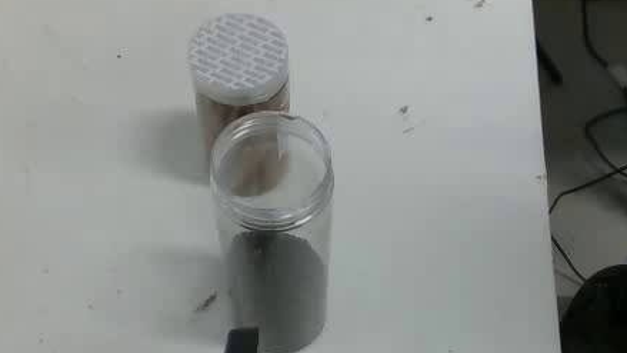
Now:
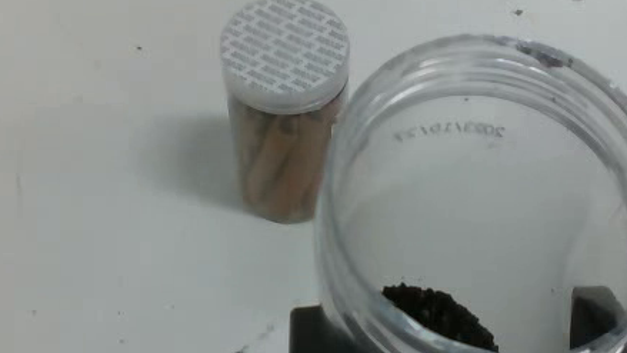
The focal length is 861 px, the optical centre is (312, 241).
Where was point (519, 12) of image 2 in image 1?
[430, 18]
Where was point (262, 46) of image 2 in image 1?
[220, 53]
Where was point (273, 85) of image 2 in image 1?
[230, 82]
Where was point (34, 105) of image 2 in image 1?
[34, 106]
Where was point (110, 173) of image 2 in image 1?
[100, 159]
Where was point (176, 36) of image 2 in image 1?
[148, 46]
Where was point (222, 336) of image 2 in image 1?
[197, 284]
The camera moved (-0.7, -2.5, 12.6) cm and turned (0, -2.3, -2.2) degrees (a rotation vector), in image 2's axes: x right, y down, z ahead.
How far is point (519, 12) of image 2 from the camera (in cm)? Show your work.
Same point in image 1: (430, 18)
Lens distortion: small
Without the rotation = (430, 18) rotated by (0, 2.3, 2.2) degrees = (474, 22)
Shift in x = 474 − 519 = -45 px
Pixels from centre = 474 − 312 = 162 px
Depth = (focal length × move right − pixels from centre × move ahead) / shift = (861 × (-0.7) − 162 × 12.6) / (-45) = (-602.7 − 2041.2) / (-45) = -2643.9 / (-45) = 58.8 cm
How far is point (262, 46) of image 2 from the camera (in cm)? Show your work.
Same point in image 1: (220, 53)
Lens distortion: small
Without the rotation = (220, 53) rotated by (0, 2.3, 2.2) degrees = (262, 51)
Shift in y = 51 − 46 = 5 px, too small to triangulate
Estimated depth ≈ 41.8 cm
